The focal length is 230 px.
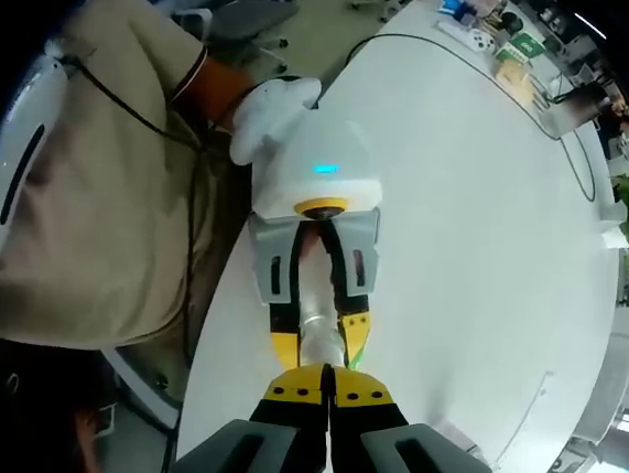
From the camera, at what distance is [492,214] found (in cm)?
25.6

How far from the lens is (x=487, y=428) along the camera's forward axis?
0.201 metres

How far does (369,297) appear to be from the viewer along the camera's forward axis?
22.8 cm

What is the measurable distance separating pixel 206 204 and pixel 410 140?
0.259 meters

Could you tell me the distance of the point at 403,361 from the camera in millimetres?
218

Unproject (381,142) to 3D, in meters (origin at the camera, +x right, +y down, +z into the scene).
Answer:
(0.078, -0.114, 0.258)

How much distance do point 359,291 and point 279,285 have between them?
2.29 inches

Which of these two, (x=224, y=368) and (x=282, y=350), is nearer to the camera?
(x=282, y=350)

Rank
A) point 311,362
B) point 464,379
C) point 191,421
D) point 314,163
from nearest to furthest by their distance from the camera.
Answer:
1. point 314,163
2. point 311,362
3. point 191,421
4. point 464,379

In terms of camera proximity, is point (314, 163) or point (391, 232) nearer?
point (314, 163)

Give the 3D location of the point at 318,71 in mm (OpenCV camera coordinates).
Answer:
(1, -954, 1109)

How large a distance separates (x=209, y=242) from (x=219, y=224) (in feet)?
0.077

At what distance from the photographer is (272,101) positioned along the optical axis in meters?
0.100

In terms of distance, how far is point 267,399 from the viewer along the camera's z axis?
6.7 cm

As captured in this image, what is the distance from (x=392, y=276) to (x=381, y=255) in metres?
0.025

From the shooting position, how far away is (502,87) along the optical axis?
12.29 inches

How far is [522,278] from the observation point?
0.245m
